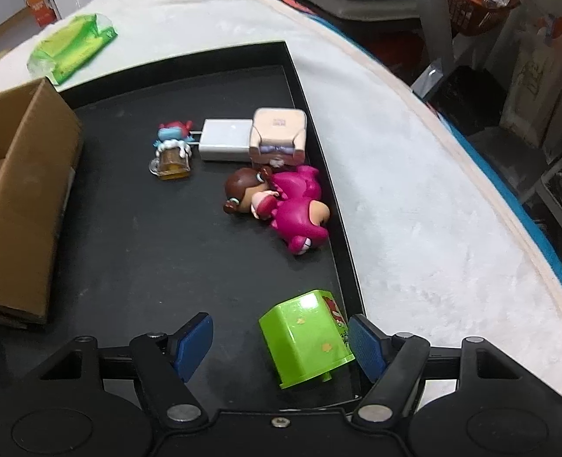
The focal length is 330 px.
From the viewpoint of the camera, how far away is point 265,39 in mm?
358

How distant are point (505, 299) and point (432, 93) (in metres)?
0.53

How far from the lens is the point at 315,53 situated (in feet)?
1.09

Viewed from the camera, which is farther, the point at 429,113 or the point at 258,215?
the point at 429,113

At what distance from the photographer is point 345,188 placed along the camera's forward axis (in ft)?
0.86

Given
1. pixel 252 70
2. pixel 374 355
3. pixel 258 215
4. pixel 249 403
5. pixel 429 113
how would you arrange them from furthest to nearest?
pixel 252 70 → pixel 429 113 → pixel 258 215 → pixel 249 403 → pixel 374 355

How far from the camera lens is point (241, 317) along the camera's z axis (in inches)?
8.77

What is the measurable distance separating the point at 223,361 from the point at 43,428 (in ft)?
0.58

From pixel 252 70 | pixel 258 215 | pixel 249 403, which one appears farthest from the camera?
pixel 252 70

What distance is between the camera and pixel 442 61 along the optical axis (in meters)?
0.52

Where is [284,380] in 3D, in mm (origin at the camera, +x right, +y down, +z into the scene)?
(2, 91, 180)

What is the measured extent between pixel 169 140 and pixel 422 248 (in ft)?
0.74

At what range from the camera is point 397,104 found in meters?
0.30

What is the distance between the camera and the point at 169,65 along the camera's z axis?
299 millimetres

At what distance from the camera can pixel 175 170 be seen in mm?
261

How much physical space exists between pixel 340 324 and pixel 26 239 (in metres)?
0.23

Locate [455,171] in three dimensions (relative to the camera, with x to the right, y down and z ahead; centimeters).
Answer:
(16.0, -5.3, 26.5)

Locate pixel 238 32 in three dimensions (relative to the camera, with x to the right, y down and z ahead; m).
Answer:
(-0.056, -0.260, 0.372)

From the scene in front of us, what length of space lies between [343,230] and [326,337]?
75mm

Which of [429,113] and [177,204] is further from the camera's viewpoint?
[429,113]

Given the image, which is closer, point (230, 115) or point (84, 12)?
point (230, 115)

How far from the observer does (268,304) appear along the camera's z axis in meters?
0.23

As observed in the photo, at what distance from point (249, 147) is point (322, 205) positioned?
6.8cm
